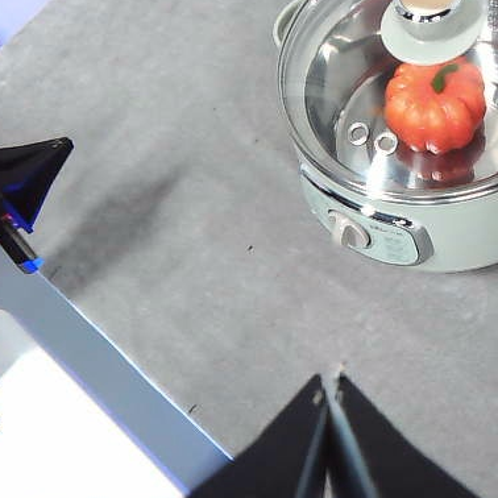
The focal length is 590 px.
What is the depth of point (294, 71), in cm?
47.4
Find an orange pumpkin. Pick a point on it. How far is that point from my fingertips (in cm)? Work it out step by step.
Where the fingertips would meet: pixel (328, 389), depth ≈ 13.4 cm
Orange pumpkin: pixel (434, 112), depth ≈ 46.1 cm
Forward = object depth − fingertip depth = 46.1 − 13.4 = 32.7 cm
Right of the fingertips ≈ 8.1 cm
Down from the fingertips ≈ -15.2 cm
Total distance = √(forward² + right² + down²) = √(32.7² + 8.1² + (-15.2)²) = 37.0 cm
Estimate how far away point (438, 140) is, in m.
0.474
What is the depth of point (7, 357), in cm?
58.1
